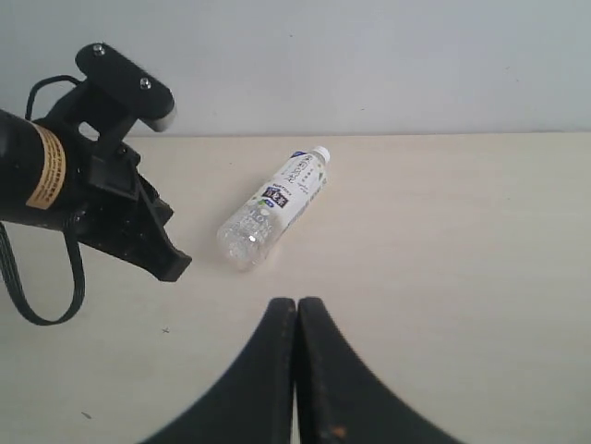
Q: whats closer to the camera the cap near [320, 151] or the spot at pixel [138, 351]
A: Going with the spot at pixel [138, 351].
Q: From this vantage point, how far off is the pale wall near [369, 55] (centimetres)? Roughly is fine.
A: About 61 centimetres.
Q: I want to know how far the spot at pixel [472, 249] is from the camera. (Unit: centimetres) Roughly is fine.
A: Its depth is about 51 centimetres.
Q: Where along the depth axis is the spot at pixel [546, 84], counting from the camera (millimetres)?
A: It's roughly 587 millimetres from the lens.
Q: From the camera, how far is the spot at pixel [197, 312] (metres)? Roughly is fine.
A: It's 0.51 metres away.
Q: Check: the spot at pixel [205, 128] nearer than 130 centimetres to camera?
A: yep
